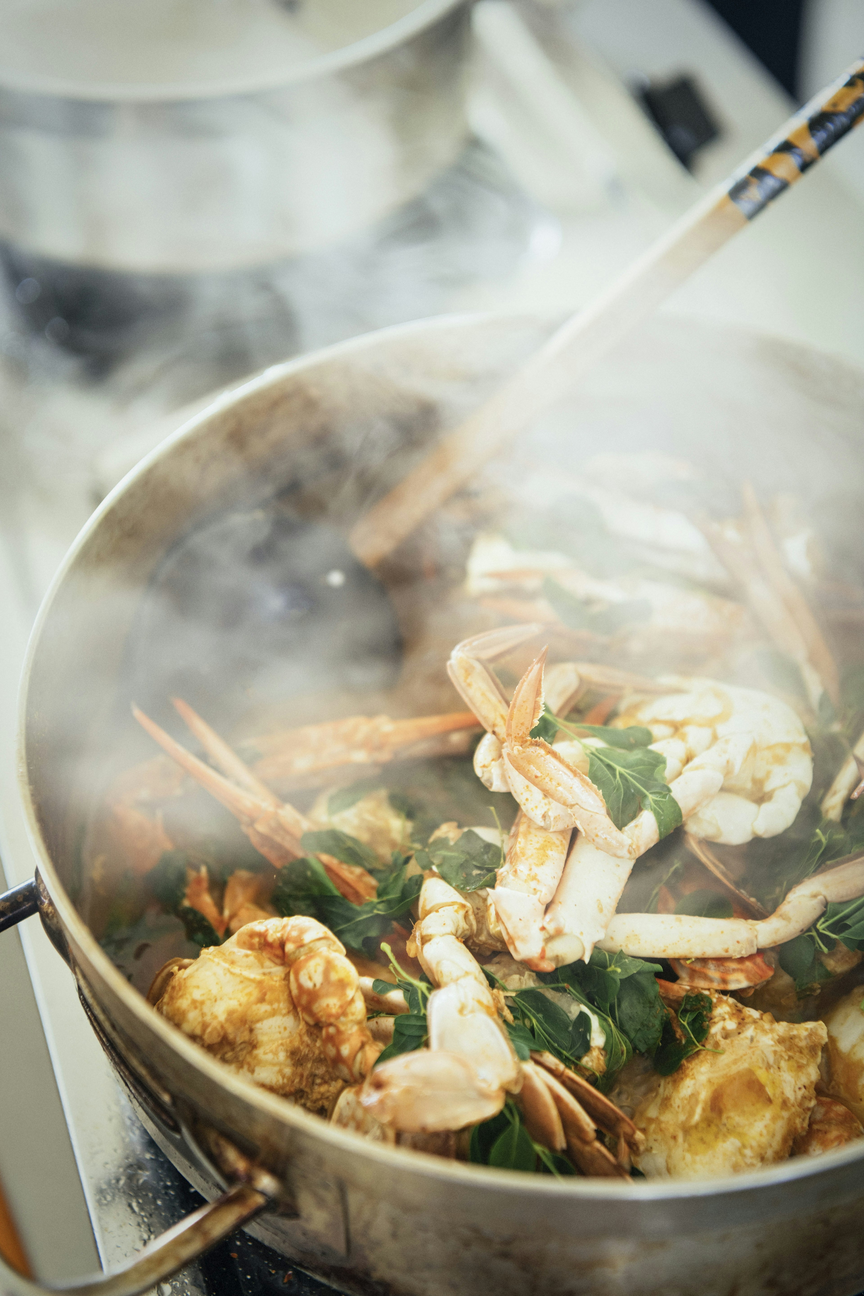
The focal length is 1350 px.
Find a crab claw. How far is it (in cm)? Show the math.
Location: (429, 1093)
Endpoints: (362, 1089), (503, 1098)
Size in the image = √((503 − 362)² + (1098 − 1089)²) = 141 px
Actual size ≈ 4.2 cm
Distance = focal length × actual size ÷ size in the image = 1350 × 4.2 ÷ 141 = 40.2 cm
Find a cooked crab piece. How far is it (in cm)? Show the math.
Location: (474, 1052)
Endpoints: (420, 894), (583, 1172)
Size in the image = √((583 − 420)² + (1172 − 894)²) = 322 px
Actual size ≈ 9.8 cm
Distance = focal length × actual size ÷ size in the image = 1350 × 9.8 ÷ 322 = 41.1 cm
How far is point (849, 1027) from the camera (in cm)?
46.8
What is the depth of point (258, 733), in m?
0.591
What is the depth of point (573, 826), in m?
0.473
